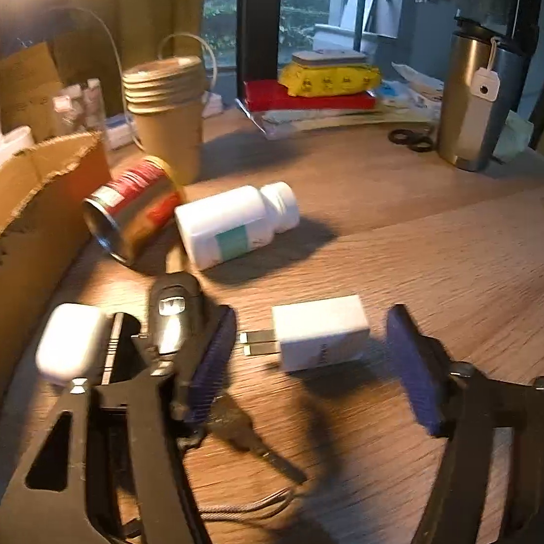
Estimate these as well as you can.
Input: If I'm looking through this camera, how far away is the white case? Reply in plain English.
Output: It's roughly 11.5cm from the lens.
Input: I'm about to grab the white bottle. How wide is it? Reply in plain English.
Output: Just about 4.0cm.
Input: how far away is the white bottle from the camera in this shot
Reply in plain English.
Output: The depth is 17.6cm.
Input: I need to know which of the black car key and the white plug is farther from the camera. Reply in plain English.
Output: The black car key.
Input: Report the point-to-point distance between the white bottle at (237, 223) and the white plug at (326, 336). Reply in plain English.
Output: That's roughly 8.8cm.
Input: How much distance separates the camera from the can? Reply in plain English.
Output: Depth: 16.9cm.
